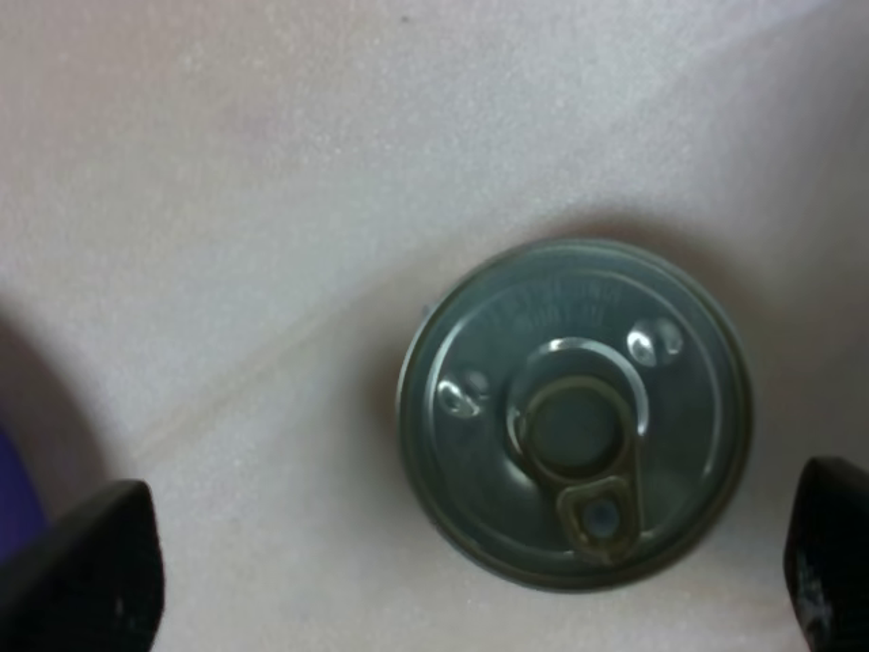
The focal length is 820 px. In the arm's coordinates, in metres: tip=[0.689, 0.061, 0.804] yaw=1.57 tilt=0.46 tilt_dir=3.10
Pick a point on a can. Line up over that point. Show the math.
Can: at (518, 406)
Going straight down, the gripper lands at: (452, 489)
Error right in the image ≈ 0.014 m
Error up in the image ≈ 0.017 m
Image right, in the arm's axes = (cos(yaw), sin(yaw)) = (cos(1.57), sin(1.57)) = (0.001, 1.000)
Image up, in the arm's axes = (-sin(yaw), cos(yaw)) = (-1.000, 0.001)
Move = error right × image right + error up × image up = 0.014 × (0.001, 1.000) + 0.017 × (-1.000, 0.001) = (-0.017, 0.014) m
New position = tip + move = (0.689, 0.061) + (-0.017, 0.014) = (0.672, 0.075) m
Length of the move = √((-0.017)² + 0.014²) = 0.022 m
Already lined up (within 0.02 m)? 0.022 ≥ 0.02, so no
